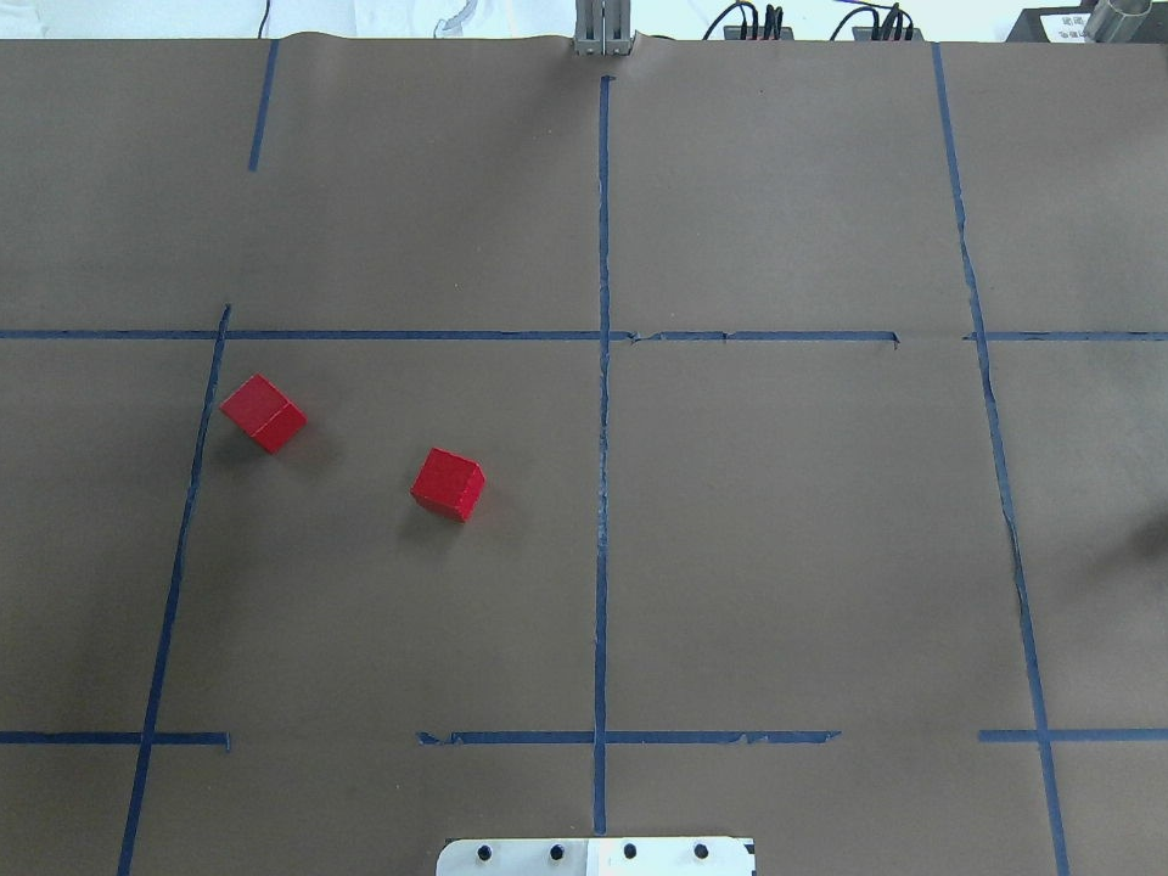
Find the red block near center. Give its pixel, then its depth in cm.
(448, 483), 78.6 cm
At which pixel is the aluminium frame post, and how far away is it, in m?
(601, 28), 0.993 m
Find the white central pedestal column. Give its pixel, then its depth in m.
(493, 855), 0.709 m
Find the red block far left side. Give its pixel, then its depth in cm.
(273, 420), 81.6 cm
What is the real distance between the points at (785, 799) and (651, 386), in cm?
40.8
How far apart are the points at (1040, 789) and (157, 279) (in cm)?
100.9
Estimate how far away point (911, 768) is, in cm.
74.9
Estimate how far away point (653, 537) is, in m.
0.823
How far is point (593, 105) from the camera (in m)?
1.002
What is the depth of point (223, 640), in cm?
78.6
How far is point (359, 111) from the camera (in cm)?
99.7
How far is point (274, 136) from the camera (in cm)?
97.8
